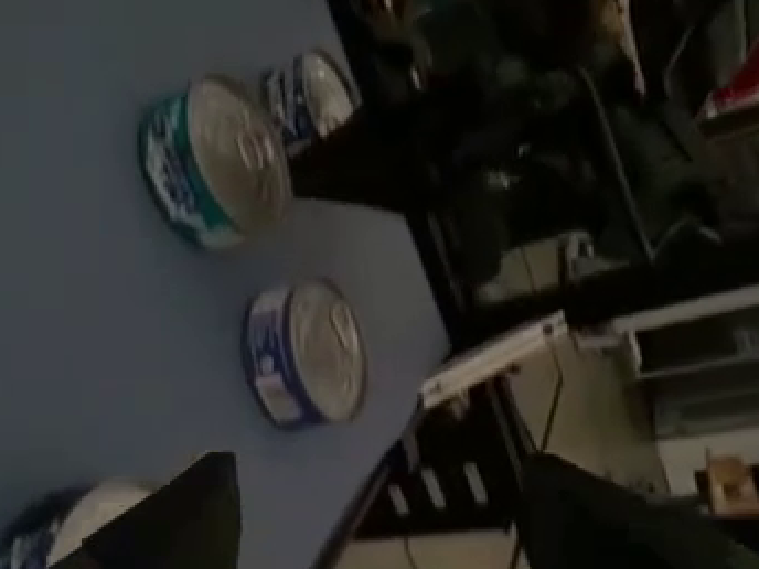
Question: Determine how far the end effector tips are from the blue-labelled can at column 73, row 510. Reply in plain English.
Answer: Measured from the fingertips, the blue-labelled can at column 73, row 510 is 6.2 inches away.

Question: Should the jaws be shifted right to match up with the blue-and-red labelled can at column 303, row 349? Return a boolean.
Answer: false

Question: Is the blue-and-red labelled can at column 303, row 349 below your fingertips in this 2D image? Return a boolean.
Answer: False.

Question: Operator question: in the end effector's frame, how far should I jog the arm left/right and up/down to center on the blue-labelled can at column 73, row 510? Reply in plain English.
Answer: The alignment correction needed for the blue-labelled can at column 73, row 510 in the tool frame is 3.5 inches left and 2.8 inches down.

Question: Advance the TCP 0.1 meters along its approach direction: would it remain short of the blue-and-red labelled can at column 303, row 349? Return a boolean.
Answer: true

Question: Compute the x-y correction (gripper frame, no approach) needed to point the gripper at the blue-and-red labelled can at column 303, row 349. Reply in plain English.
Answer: The alignment correction needed for the blue-and-red labelled can at column 303, row 349 in gripper coordinates is 0.7 inches left and 2.8 inches down.

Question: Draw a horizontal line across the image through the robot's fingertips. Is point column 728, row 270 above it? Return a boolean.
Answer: True.

